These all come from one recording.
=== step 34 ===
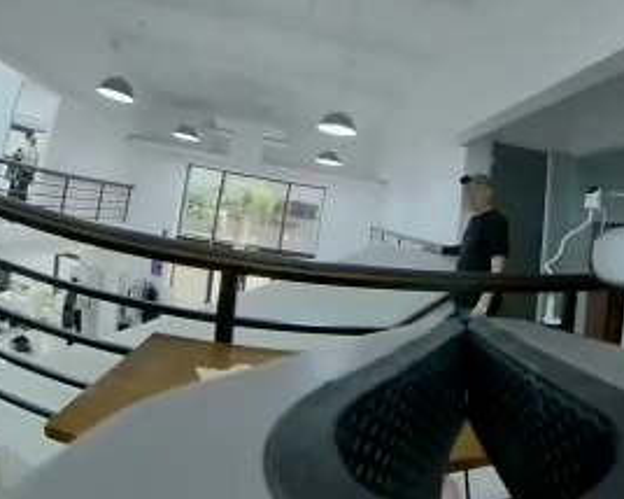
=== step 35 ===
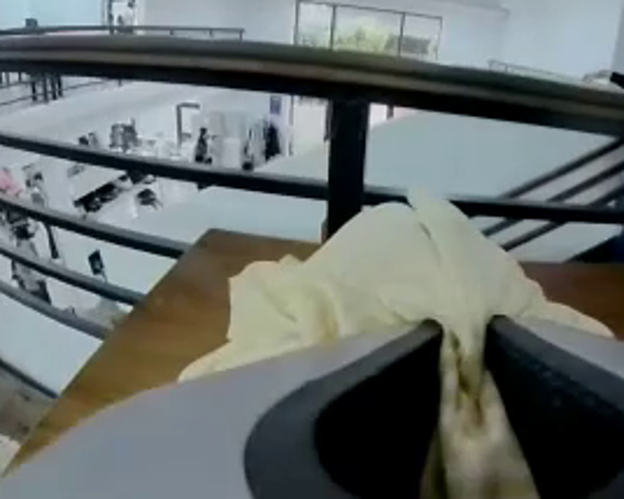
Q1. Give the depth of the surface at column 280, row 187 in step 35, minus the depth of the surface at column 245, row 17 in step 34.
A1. -3.60 m.

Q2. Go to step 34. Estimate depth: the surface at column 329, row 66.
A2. Around 5.17 m.

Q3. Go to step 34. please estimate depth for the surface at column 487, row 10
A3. Around 2.50 m.

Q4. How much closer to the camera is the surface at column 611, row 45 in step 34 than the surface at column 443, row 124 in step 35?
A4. 0.72 m.

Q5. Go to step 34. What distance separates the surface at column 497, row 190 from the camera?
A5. Around 3.65 m.

